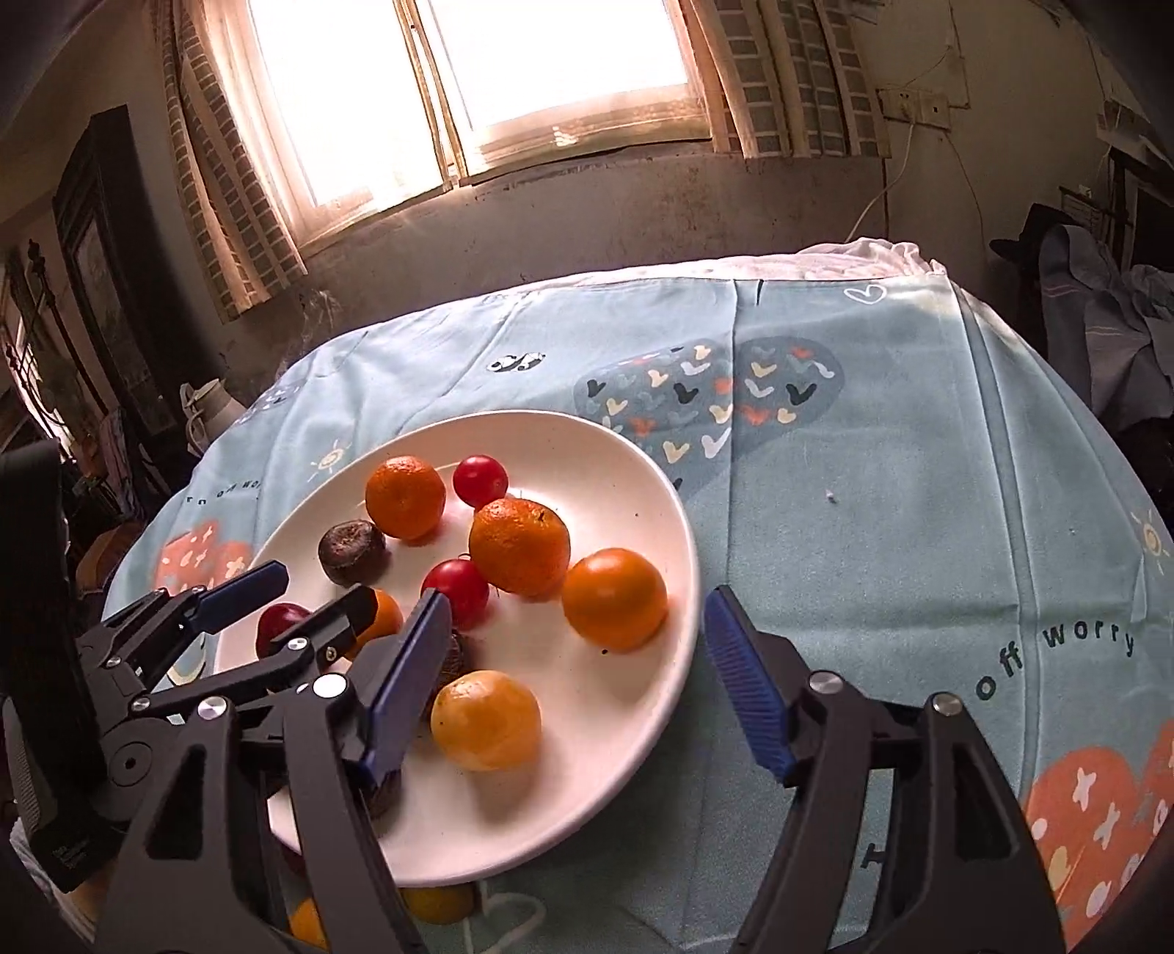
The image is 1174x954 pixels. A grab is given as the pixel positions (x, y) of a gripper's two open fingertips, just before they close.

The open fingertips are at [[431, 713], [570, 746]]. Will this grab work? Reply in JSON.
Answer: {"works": true}

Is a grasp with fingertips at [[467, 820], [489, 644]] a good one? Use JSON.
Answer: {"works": true}

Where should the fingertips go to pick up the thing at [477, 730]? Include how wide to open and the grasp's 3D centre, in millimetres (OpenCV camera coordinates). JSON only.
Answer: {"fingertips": [[451, 792], [539, 666]], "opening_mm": 61, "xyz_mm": [-32, 92, 145]}

